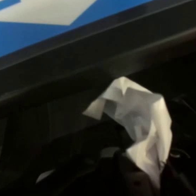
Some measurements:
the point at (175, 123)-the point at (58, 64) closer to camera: the point at (58, 64)
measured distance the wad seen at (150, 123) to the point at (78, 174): 0.045 meters
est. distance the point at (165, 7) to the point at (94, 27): 0.036 meters
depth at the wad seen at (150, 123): 0.131 meters
